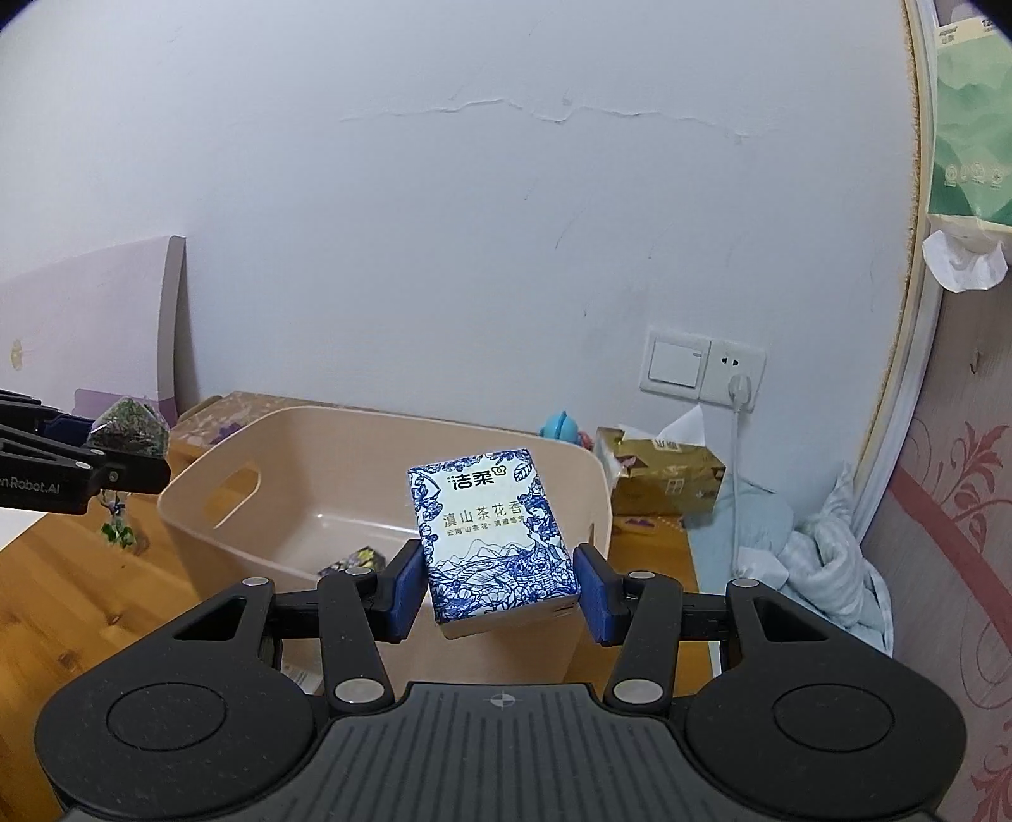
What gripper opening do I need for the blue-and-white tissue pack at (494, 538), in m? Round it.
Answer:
0.04
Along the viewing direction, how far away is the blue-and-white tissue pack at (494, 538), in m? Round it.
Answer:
0.14
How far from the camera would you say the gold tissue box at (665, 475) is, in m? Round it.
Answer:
0.48
